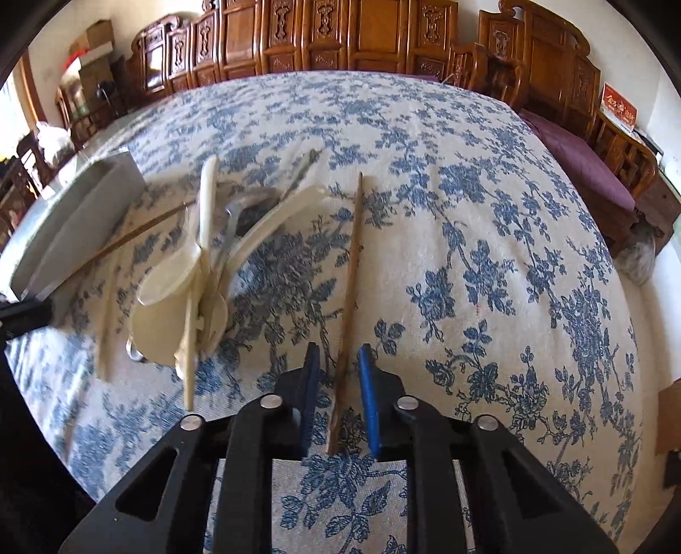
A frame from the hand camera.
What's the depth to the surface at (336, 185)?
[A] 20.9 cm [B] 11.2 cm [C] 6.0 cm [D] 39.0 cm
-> [A] 20.9 cm
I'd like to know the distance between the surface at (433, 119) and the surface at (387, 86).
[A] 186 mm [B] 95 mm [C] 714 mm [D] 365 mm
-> [A] 186 mm
